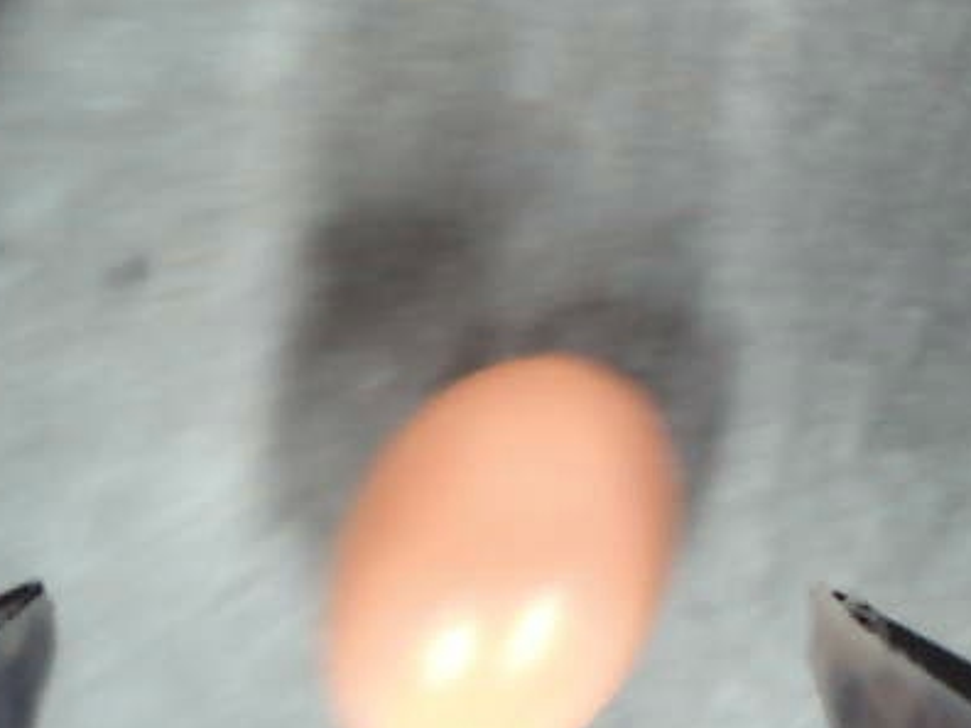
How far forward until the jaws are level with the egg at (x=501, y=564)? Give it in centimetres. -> Something like 1.5 centimetres.
